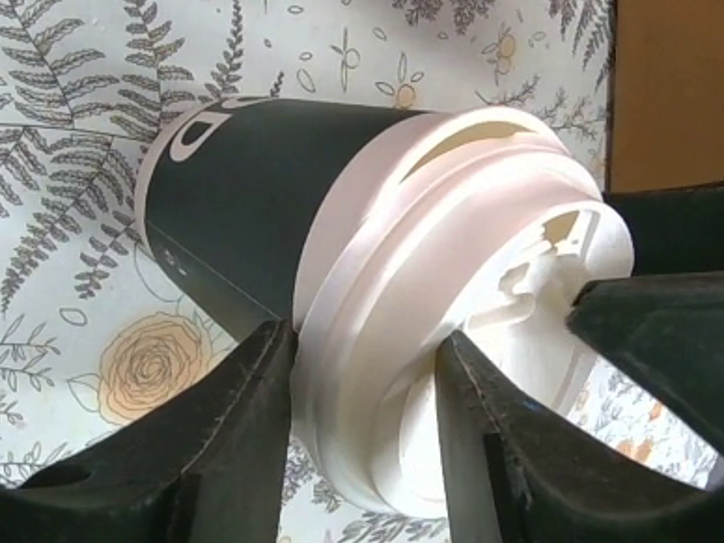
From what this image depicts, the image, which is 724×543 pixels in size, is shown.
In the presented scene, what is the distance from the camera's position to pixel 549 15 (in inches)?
12.56

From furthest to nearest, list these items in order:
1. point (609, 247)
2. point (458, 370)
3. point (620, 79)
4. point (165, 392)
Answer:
point (620, 79) > point (165, 392) > point (609, 247) > point (458, 370)

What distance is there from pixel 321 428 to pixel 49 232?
0.111m

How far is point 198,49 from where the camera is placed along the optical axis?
0.216 metres

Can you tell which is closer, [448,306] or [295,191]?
[448,306]

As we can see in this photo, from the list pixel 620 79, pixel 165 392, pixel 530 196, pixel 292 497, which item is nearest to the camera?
pixel 530 196

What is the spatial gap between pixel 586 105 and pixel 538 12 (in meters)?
0.067

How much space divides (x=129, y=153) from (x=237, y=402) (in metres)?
0.133

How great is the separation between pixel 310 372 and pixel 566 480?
70 mm

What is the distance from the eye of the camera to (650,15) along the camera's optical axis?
342 mm

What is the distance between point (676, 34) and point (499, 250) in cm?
26.7

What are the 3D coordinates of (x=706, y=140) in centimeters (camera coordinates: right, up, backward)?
(16.7, 6.3, -34.9)

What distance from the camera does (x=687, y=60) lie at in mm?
341

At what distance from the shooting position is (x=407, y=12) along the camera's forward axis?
0.265 m

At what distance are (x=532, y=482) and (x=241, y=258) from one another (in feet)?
0.341

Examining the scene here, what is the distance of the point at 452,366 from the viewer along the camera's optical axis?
0.396 feet

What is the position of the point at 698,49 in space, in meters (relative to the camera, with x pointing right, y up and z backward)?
(0.157, 0.103, -0.334)

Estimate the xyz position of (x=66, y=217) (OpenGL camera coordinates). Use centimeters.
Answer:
(-8.3, 1.5, -20.6)

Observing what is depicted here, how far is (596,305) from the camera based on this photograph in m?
0.149

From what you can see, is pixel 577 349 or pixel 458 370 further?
pixel 577 349

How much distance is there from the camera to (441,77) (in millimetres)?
287

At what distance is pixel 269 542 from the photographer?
122mm
